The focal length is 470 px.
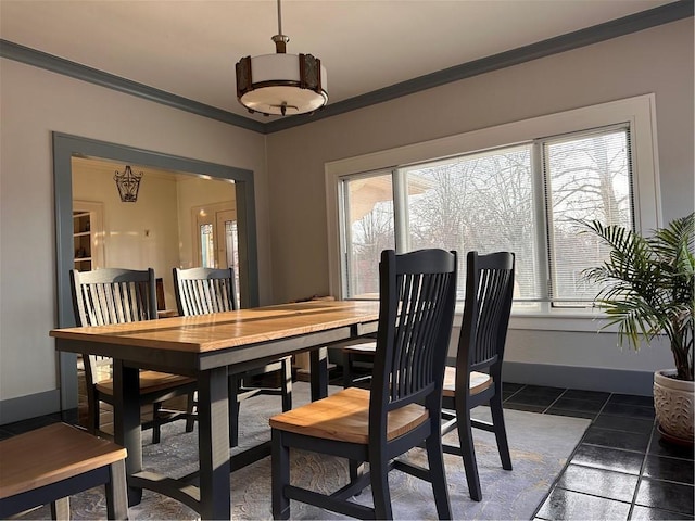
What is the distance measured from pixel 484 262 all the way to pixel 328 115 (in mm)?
3495

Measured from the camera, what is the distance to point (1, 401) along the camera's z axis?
3.23 meters

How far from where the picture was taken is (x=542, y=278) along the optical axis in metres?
3.72

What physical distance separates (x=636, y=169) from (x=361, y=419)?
112 inches

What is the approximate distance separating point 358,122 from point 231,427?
3239 millimetres

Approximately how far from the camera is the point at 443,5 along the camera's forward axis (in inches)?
122

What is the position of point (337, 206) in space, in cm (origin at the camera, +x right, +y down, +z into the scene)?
(-11, -56, 492)

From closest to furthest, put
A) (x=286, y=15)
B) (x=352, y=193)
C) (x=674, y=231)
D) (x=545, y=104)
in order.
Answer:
(x=674, y=231), (x=286, y=15), (x=545, y=104), (x=352, y=193)

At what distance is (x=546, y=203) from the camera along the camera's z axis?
3705mm

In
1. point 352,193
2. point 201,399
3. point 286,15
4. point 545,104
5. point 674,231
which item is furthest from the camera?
point 352,193

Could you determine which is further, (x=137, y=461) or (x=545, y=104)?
(x=545, y=104)

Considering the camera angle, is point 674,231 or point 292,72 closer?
point 292,72

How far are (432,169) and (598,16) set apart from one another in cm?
167

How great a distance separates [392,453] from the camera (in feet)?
4.98

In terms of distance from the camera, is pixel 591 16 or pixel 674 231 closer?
pixel 674 231

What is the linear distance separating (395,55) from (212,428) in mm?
3276

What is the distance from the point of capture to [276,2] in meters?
2.95

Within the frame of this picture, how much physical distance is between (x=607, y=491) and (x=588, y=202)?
7.28 ft

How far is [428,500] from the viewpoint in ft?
6.35

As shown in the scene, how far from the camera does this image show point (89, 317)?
2.32m

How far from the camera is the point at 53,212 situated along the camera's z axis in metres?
3.61

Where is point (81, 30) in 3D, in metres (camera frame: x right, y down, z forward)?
(-1.82, -1.57, 3.23)

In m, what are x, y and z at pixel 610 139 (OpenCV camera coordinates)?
(1.93, -0.89, 3.46)
